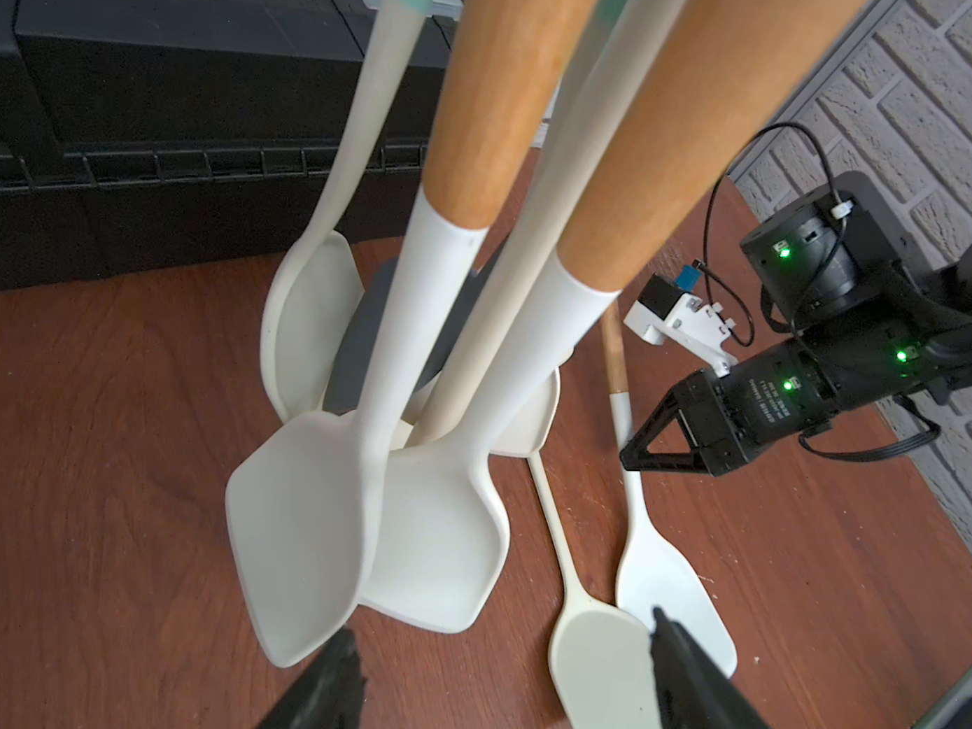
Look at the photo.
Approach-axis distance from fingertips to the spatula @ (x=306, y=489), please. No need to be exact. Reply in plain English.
The forward distance from the fingertips along the tool axis to the spatula @ (x=306, y=489) is 4 inches.
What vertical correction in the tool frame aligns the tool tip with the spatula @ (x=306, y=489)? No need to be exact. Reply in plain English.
For the arm to point straight at the spatula @ (x=306, y=489), its up/down shift in the gripper frame is 2 inches down.
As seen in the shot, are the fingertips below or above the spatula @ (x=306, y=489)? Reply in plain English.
The fingertips appear below the spatula @ (x=306, y=489) in the shot.
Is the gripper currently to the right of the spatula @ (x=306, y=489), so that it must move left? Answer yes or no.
Yes.
